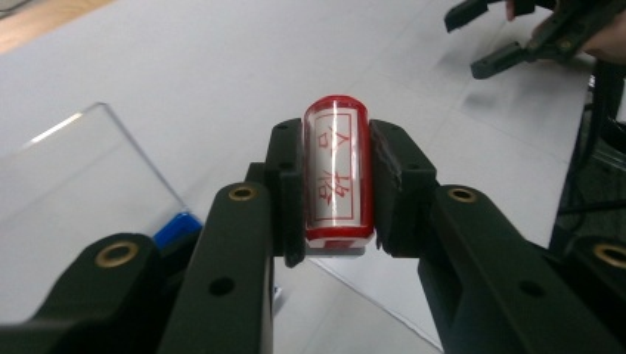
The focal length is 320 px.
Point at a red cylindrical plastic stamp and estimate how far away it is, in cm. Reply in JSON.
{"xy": [337, 168], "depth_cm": 10.1}
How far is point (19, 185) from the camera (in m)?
0.236
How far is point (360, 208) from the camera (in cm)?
10.0
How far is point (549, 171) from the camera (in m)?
0.270
